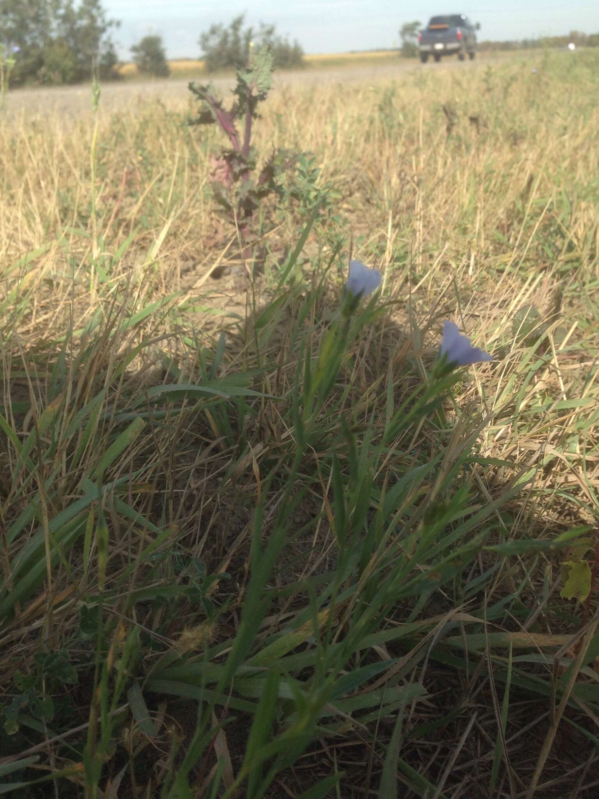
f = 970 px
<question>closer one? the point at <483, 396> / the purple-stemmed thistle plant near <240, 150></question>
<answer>the point at <483, 396></answer>
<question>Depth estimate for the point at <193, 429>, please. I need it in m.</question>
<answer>1.375 m</answer>
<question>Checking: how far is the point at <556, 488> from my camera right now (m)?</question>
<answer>1.361 m</answer>
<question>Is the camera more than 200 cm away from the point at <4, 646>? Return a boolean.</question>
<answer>false</answer>
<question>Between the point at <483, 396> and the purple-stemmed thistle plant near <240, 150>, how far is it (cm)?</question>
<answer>59.2 cm</answer>
